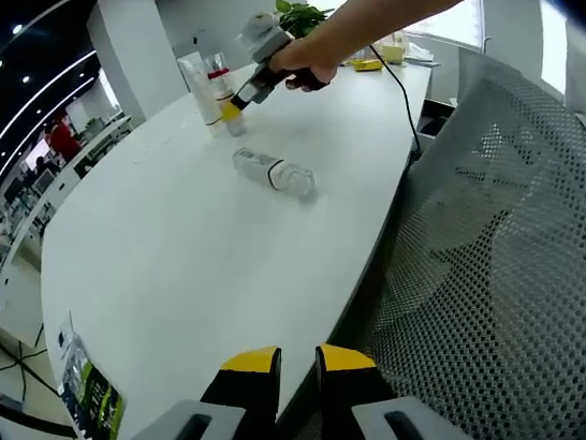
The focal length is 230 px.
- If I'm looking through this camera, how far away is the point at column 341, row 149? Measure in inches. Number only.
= 11.7
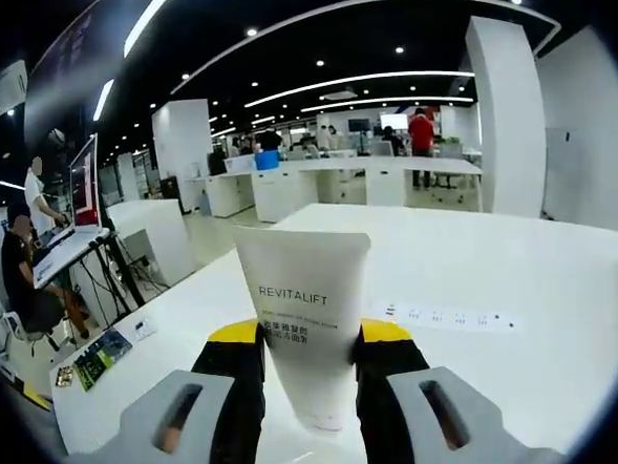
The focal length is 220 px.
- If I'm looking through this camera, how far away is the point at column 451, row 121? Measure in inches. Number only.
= 167.3
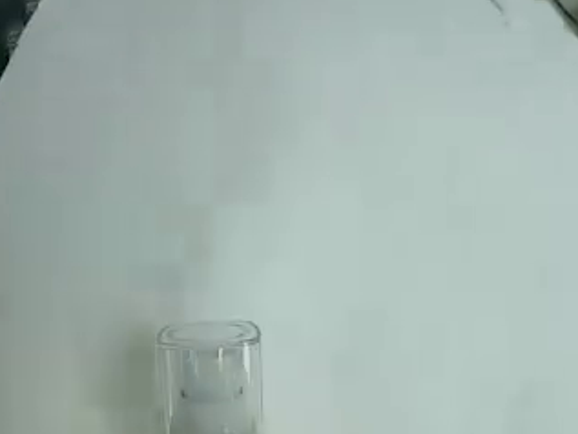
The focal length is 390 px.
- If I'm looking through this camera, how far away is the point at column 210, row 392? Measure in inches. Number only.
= 3.7
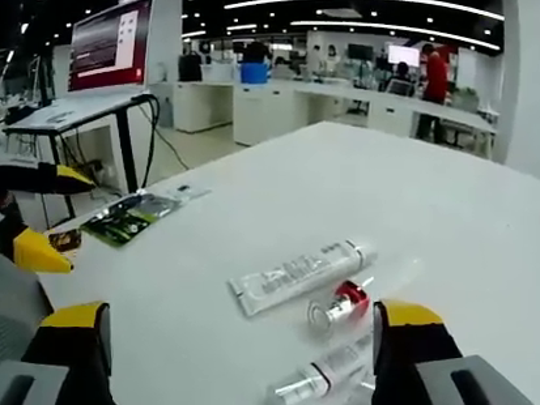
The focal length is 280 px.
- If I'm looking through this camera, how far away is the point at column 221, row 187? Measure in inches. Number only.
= 21.7
